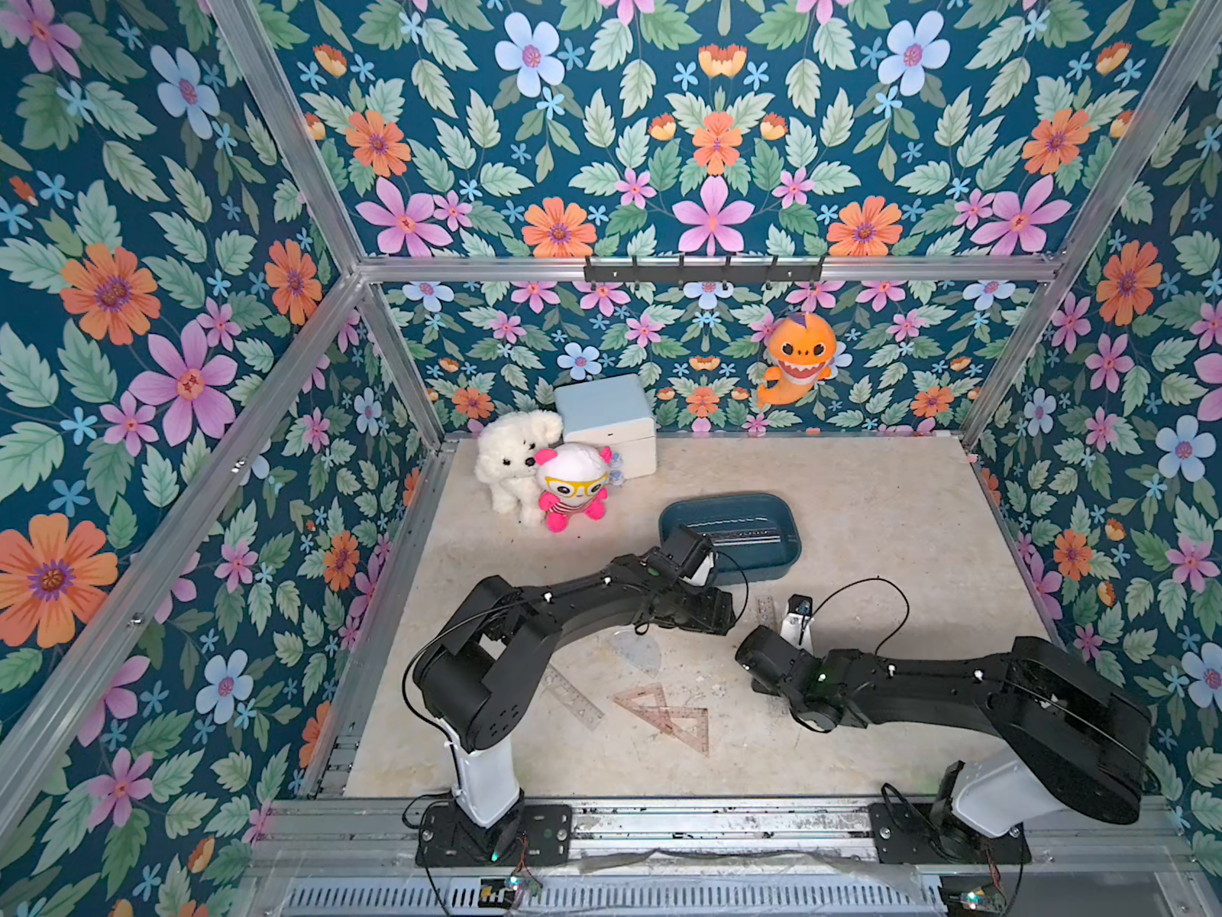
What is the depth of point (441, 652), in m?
0.508
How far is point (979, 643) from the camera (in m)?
0.938
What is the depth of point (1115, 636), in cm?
87.1
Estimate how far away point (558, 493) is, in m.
0.979
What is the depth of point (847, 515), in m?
1.099
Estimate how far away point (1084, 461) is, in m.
0.934
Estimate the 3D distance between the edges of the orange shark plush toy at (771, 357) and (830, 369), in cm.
10.8
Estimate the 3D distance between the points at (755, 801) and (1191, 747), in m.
0.585
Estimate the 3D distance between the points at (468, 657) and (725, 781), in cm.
47.7
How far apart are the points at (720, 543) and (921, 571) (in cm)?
36.8
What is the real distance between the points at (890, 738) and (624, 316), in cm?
83.6
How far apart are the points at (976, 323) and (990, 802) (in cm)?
83.1
